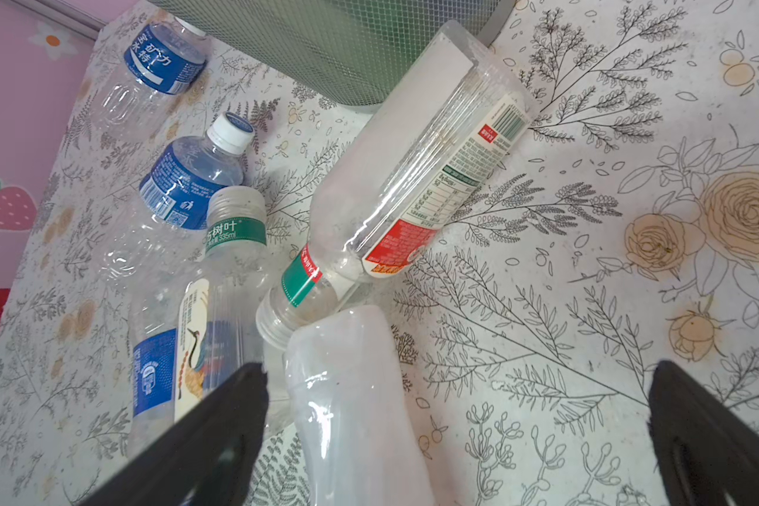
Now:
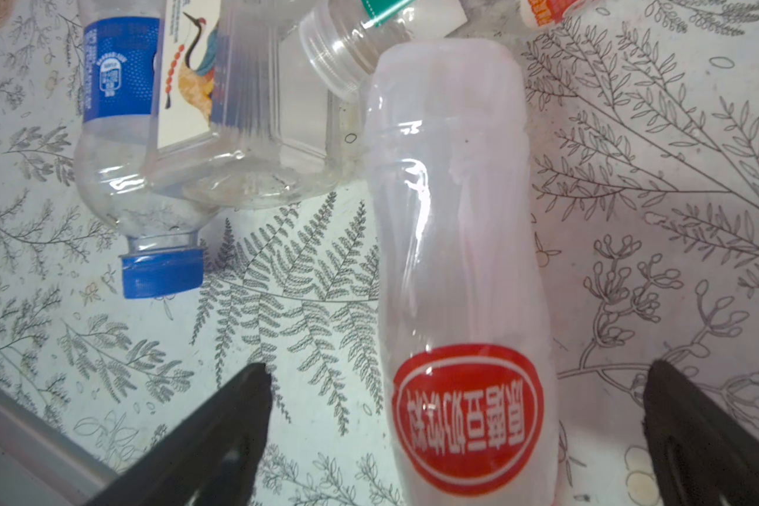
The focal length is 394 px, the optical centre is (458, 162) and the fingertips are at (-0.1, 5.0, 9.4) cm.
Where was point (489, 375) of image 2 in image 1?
out of view
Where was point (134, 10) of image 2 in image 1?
[163, 322]
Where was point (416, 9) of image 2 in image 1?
[318, 288]
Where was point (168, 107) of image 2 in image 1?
[180, 398]
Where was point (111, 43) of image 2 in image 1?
[148, 356]
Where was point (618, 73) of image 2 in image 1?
[458, 282]
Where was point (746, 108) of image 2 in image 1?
[531, 290]
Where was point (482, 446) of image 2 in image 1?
out of view
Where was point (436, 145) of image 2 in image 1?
[323, 390]
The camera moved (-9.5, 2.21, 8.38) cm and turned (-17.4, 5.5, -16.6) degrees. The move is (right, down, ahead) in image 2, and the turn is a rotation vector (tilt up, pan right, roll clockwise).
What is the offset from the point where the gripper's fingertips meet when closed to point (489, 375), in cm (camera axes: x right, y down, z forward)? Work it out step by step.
Same point in image 1: out of view, so can't triangulate
Depth by eye ≈ 10.4 cm
Right of the camera ≈ 0.8 cm
Down from the camera ≈ 5.3 cm
Offset = (right, down, depth) - fingertips = (0.8, 5.3, 10.4) - (-0.1, 5.0, 9.4) = (0.9, 0.3, 1.0) cm
Is that point where the fingertips would close? maybe
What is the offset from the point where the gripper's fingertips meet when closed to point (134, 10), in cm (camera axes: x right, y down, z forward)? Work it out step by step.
Same point in image 1: (163, 322)
Lens distortion: small, but non-square pixels can throw off triangulation
Depth by eye ≈ 17.1 cm
Right of the camera ≈ -14.1 cm
Down from the camera ≈ -6.2 cm
Offset = (right, down, depth) - fingertips = (-14.1, -6.2, 17.1) - (-0.1, 5.0, 9.4) = (-14.0, -11.2, 7.7) cm
Is that point where the fingertips would close? no
